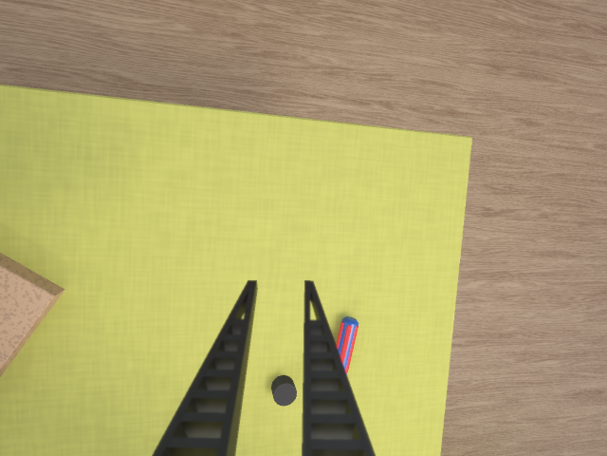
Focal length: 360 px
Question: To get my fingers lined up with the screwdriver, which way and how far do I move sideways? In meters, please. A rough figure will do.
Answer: Right: 0.05 m

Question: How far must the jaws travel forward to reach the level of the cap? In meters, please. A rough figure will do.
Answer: Roughly 0.09 m

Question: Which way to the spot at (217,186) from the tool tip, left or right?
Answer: Left

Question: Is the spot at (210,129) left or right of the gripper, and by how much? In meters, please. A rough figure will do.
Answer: Left: 0.08 m

